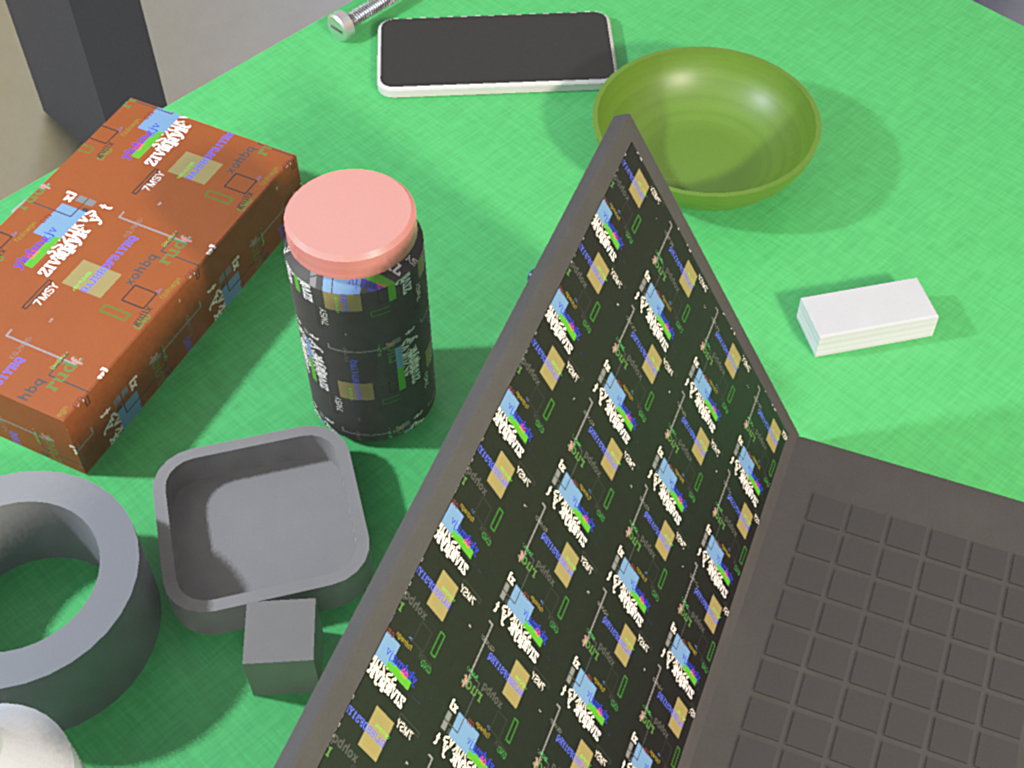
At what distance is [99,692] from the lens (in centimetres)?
60.1

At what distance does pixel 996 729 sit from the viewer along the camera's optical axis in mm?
588

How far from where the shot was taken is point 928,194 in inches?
32.01

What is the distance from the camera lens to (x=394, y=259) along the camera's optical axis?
60.9cm

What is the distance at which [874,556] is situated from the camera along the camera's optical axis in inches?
25.30

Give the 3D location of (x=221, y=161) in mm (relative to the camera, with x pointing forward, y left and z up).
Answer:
(768, 162, 124)

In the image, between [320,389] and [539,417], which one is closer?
[539,417]

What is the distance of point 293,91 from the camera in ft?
2.875

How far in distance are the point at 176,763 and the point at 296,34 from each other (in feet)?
1.663

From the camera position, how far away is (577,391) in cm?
52.9

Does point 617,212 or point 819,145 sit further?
point 819,145

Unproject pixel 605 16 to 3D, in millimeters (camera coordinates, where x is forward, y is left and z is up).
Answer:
(909, -62, 242)

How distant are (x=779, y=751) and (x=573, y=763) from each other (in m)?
0.118

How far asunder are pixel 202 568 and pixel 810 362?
0.331 metres

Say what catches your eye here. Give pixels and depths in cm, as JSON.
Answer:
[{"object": "box", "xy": [127, 271], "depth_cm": 71.6}, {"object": "tray", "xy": [260, 526], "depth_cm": 66.7}]

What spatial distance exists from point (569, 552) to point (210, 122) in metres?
0.459

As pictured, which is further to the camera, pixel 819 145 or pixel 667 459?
pixel 819 145

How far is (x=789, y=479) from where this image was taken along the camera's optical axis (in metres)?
0.671
